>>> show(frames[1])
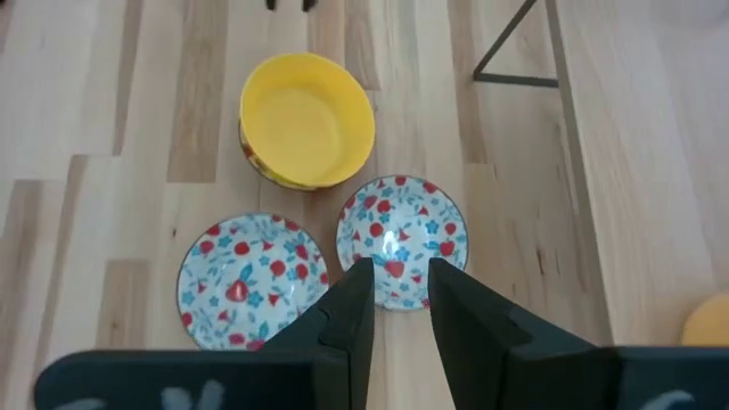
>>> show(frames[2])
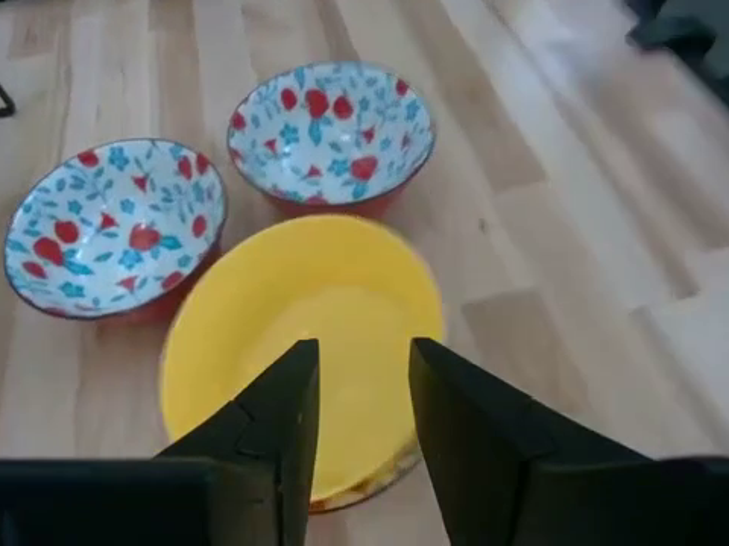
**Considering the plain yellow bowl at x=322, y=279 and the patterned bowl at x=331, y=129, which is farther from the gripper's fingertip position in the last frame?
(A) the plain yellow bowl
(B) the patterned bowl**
(B) the patterned bowl

